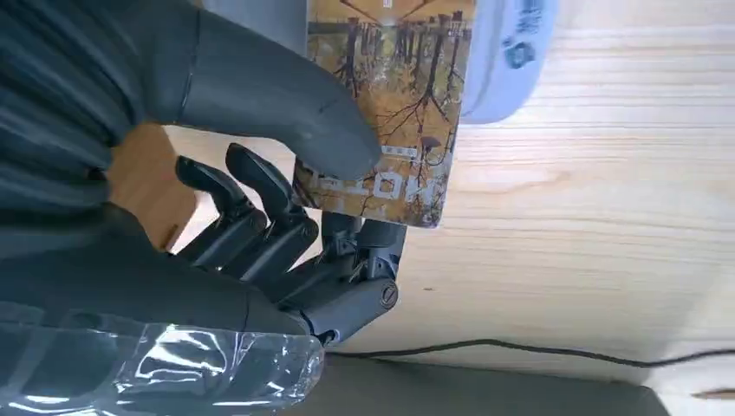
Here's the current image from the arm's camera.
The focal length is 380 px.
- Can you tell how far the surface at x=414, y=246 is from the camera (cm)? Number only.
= 25.1
